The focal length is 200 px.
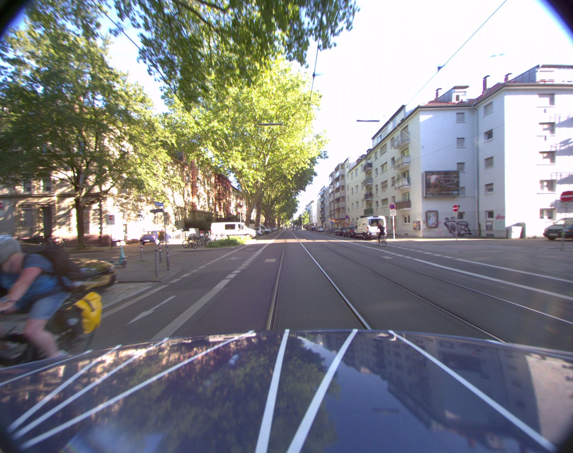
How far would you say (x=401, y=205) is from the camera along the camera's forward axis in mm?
24968

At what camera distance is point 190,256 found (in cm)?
1366

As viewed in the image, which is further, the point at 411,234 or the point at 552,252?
the point at 411,234

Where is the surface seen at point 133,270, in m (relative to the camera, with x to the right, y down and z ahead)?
(-6.76, 1.83, 8.83)

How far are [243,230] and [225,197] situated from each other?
3294 cm

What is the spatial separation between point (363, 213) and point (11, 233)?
45.9 m

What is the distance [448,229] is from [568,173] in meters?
10.8

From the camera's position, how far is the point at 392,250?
42.2 feet

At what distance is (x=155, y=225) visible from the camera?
86.9ft

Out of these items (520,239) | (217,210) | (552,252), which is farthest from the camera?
(217,210)

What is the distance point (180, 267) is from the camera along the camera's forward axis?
9.70m

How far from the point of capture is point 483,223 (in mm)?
21343

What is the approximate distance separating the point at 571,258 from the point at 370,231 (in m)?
12.7

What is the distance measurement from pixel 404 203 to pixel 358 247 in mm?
13400

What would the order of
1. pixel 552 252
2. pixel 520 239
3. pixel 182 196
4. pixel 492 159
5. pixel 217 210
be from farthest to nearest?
pixel 217 210 → pixel 182 196 → pixel 492 159 → pixel 520 239 → pixel 552 252

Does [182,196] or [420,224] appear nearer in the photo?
[420,224]

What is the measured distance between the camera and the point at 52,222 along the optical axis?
2018 centimetres

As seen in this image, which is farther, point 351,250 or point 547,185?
point 547,185

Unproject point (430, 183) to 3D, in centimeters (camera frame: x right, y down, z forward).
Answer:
(1544, -482, 2168)

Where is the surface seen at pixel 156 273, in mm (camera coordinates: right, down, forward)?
(-5416, 1822, 8287)

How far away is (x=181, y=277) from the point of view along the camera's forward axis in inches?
304

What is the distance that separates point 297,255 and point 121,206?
20327 millimetres

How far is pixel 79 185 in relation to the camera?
16.1 meters
